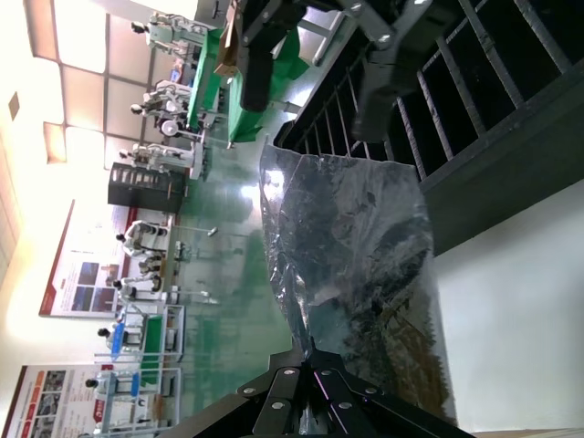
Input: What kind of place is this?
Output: An indoor robotics lab or workshop
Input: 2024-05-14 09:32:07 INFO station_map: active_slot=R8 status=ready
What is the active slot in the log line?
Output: R8
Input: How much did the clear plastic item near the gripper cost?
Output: Can't tell from the photo.
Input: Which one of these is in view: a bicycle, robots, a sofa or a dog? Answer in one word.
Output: Robots
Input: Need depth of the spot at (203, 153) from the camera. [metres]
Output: 6.91 m
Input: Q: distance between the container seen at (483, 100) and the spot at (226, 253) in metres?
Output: 4.54 m
